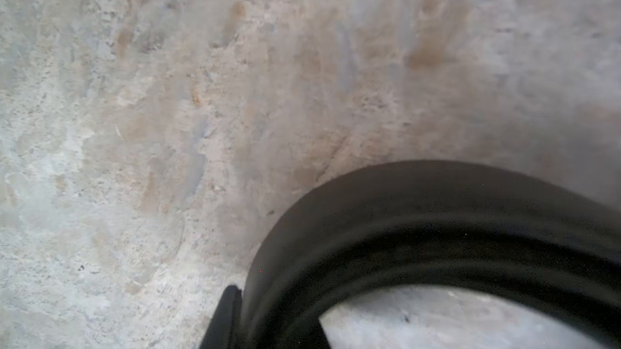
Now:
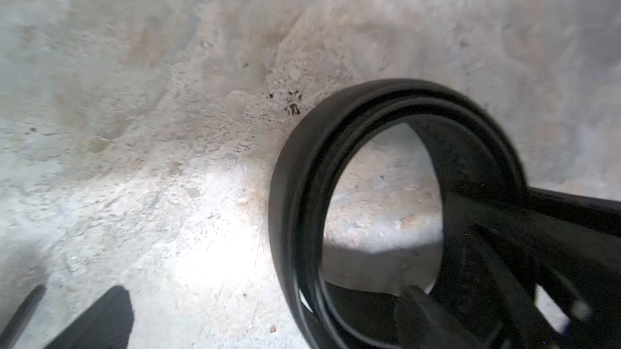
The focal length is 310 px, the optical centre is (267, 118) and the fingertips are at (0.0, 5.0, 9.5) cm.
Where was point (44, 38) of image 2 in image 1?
[72, 186]
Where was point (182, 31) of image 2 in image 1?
[188, 173]
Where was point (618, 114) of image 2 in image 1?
out of view
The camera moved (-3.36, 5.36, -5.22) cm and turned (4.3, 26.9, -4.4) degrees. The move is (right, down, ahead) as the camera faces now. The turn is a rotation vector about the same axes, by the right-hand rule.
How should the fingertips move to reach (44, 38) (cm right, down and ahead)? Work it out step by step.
In image 1: (72, 186)
Lens distortion: small
Without the rotation = (72, 186) rotated by (-4.3, -26.9, 4.4) degrees = (-275, 232)
Parallax in x = -275 - 44 = -319 px
Pixels from centre = -275 - 267 = -542 px
Depth = (focal length * move right - pixels from centre * move ahead) / parallax = (310 * (-3.36) - (-542) * (-5.22)) / (-319) = (-1041.6 - 2829.24) / (-319) = -3870.84 / (-319) = 12.1 cm
Right of the camera ~ -8.7 cm
Down from the camera ~ -2.9 cm
Offset = (right, down, depth) - fingertips = (-8.7, -2.9, 12.1) - (0.0, 5.0, 9.5) = (-8.7, -7.9, 2.6) cm
Between the fingers? no
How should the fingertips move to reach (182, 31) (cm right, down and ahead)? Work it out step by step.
In image 1: (188, 173)
Lens distortion: small
Without the rotation = (188, 173) rotated by (-4.3, -26.9, 4.4) degrees = (-15, 203)
Parallax in x = -15 - 182 = -197 px
Pixels from centre = -15 - 267 = -282 px
Depth = (focal length * move right - pixels from centre * move ahead) / parallax = (310 * (-3.36) - (-282) * (-5.22)) / (-197) = (-1041.6 - 1472.04) / (-197) = -2513.64 / (-197) = 12.8 cm
Right of the camera ~ -3.4 cm
Down from the camera ~ -3.3 cm
Offset = (right, down, depth) - fingertips = (-3.4, -3.3, 12.8) - (0.0, 5.0, 9.5) = (-3.4, -8.3, 3.3) cm
Between the fingers? no
